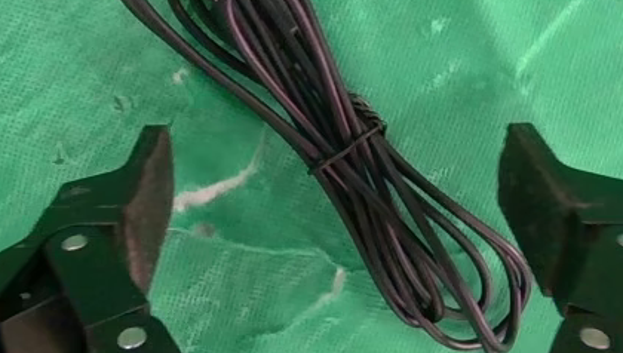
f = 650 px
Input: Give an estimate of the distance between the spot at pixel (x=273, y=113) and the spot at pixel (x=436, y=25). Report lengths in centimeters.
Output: 4.4 cm
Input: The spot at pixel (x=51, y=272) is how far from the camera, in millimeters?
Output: 107 mm
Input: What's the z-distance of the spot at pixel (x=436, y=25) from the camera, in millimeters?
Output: 150 mm
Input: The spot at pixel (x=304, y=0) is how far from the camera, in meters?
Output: 0.140 m
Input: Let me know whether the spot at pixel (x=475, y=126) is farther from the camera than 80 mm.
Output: yes
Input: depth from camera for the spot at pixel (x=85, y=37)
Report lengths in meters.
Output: 0.141 m
